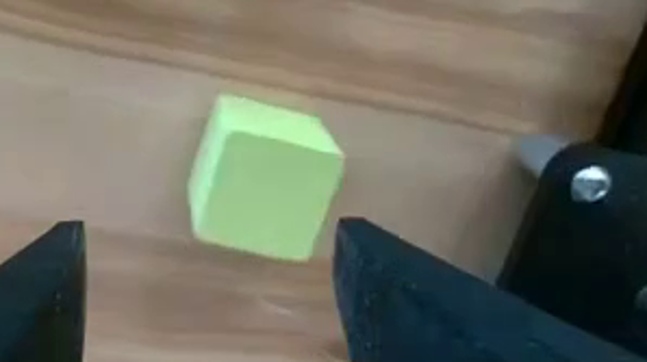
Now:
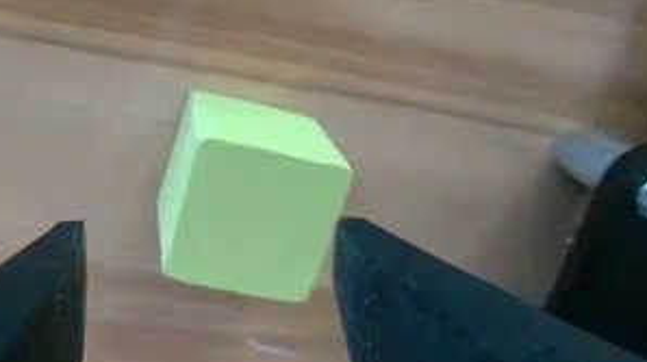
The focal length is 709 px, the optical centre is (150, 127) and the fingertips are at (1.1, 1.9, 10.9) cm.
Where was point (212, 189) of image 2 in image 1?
[235, 171]
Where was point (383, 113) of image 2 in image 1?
[373, 114]
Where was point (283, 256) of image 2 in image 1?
[291, 223]
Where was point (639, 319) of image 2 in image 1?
[574, 283]
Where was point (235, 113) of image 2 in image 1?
[253, 112]
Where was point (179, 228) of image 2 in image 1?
[207, 203]
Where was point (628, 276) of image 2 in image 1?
[564, 247]
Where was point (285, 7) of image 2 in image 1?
[296, 28]
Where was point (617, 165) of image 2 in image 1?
[556, 158]
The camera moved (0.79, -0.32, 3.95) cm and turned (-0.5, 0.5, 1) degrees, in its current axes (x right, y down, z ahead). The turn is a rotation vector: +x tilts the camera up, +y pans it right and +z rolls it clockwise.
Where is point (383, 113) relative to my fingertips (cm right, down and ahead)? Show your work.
Same point in image 1: (373, 114)
Lens distortion: small
With the camera's turn undone = (373, 114) rotated by (0.5, -0.5, -1) degrees = (366, 104)
Parallax in x = 366 - 383 = -17 px
Pixels from centre = 366 - 150 = 216 px
Depth = (focal length * move right - pixels from centre * move ahead) / parallax = (709 * 0.79 - 216 * 3.95) / (-17) = (560.11 - 853.2) / (-17) = -293.09 / (-17) = 17.2 cm
Right of the camera = (x - centre x) * depth / focal length = (383 - 150) * 17.2 / 709 = 5.7 cm
Down from the camera = (y - centre y) * depth / focal length = (113 - 127) * 17.2 / 709 = -0.3 cm
Offset = (right, down, depth) - fingertips = (5.7, -0.3, 17.2) - (1.1, 1.9, 10.9) = (4.6, -2.2, 6.3) cm
Between the fingers? no
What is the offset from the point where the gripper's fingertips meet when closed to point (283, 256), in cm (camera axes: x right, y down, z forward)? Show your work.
Same point in image 1: (291, 223)
Lens distortion: small
With the camera's turn undone = (291, 223) rotated by (0.5, -0.5, -1) degrees = (286, 214)
Parallax in y = 214 - 256 = -42 px
Pixels from centre = 214 - 127 = 87 px
Depth = (focal length * move down - pixels from centre * move ahead) / parallax = (709 * (-0.32) - 87 * 3.95) / (-42) = (-226.88 - 343.65) / (-42) = -570.53 / (-42) = 13.6 cm
Right of the camera = (x - centre x) * depth / focal length = (283 - 150) * 13.6 / 709 = 2.6 cm
Down from the camera = (y - centre y) * depth / focal length = (256 - 127) * 13.6 / 709 = 2.5 cm
Offset = (right, down, depth) - fingertips = (2.6, 2.5, 13.6) - (1.1, 1.9, 10.9) = (1.5, 0.6, 2.7) cm
Between the fingers? no
